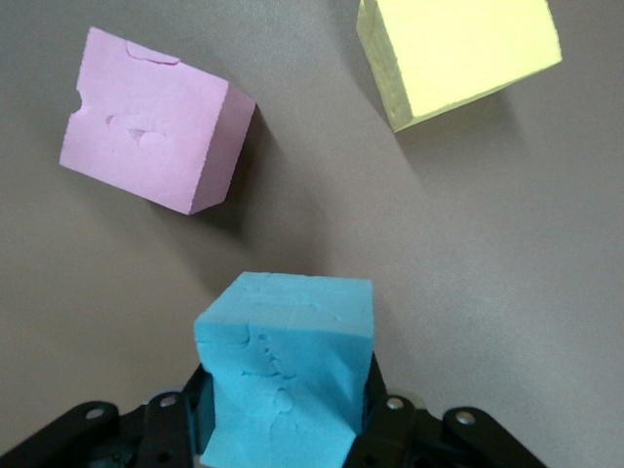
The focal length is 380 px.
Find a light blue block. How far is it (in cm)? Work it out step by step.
Position in the image: (285, 340)
Edges: (206, 370), (368, 370)
Span in pixels = 368 − 206 = 162 px
True span ≈ 5.7 cm
Distance from the camera = focal length × true span / span in pixels = 380 × 5.7 / 162 = 13.4 cm
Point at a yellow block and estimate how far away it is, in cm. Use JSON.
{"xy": [441, 54], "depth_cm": 14.5}
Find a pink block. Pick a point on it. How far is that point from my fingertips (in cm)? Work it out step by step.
Where the fingertips would meet: pixel (291, 380), depth ≈ 16.4 cm
Pink block: pixel (157, 131), depth ≈ 16.1 cm
Forward = object depth − fingertip depth = 16.1 − 16.4 = -0.3 cm
Right of the fingertips ≈ -5.7 cm
Down from the fingertips ≈ -10.8 cm
Distance = √(forward² + right² + down²) = √((-0.3)² + (-5.7)² + (-10.8)²) = 12.2 cm
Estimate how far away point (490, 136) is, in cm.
20.9
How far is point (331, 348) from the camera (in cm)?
12.4
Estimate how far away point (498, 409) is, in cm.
24.1
